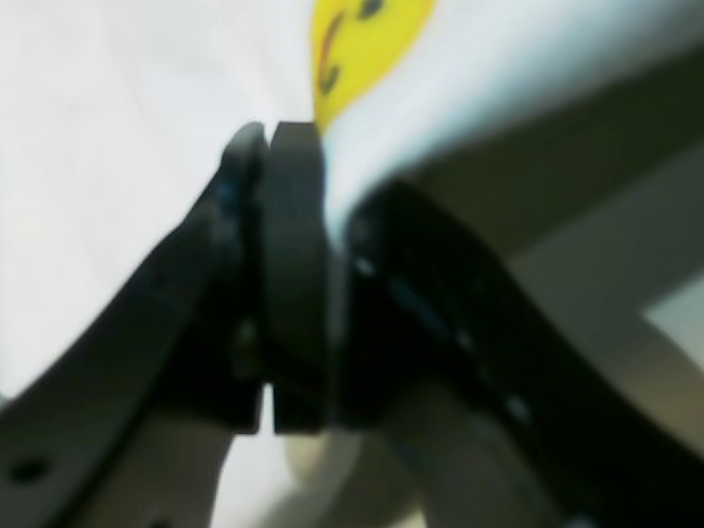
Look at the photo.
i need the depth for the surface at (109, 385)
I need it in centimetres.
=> 6.9 cm or so.
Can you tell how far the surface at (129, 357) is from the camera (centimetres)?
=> I'd say 7.2 cm.
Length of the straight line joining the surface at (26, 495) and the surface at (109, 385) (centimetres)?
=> Straight line: 1.4 cm.
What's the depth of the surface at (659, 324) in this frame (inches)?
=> Maybe 4.8 in.
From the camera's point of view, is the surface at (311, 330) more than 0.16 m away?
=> no
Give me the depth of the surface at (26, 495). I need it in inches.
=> 2.2 in or so.
